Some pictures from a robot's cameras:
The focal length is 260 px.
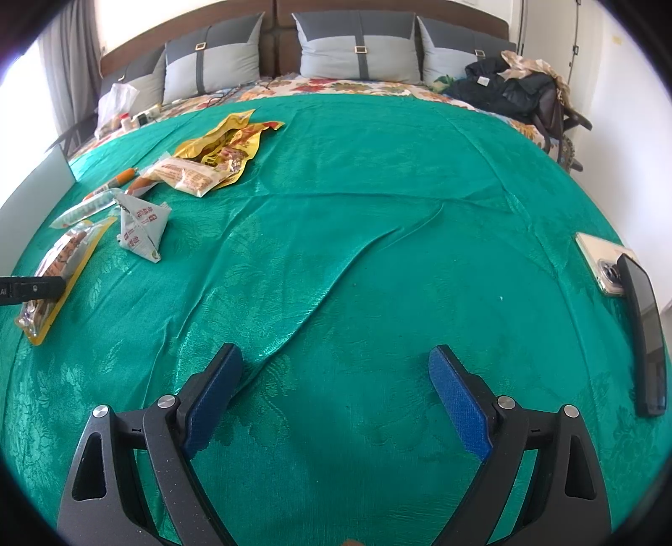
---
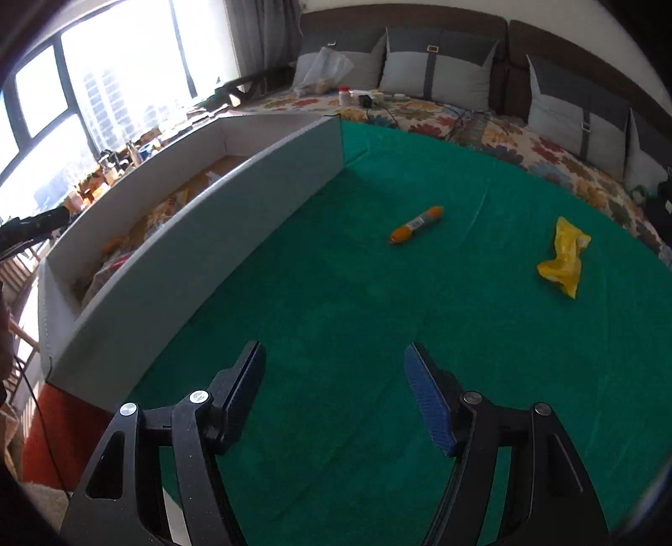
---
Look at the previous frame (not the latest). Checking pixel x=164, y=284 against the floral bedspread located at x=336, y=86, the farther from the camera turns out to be the floral bedspread located at x=336, y=86.
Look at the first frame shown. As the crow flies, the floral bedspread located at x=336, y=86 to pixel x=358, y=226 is 922 millimetres.
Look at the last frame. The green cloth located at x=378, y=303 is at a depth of 240 millimetres.
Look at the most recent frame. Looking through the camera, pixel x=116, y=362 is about 176 millimetres away.
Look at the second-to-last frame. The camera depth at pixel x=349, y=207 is 182 millimetres.
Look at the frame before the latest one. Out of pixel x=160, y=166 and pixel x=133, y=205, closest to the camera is pixel x=133, y=205.
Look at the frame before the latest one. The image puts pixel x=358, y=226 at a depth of 169 millimetres.
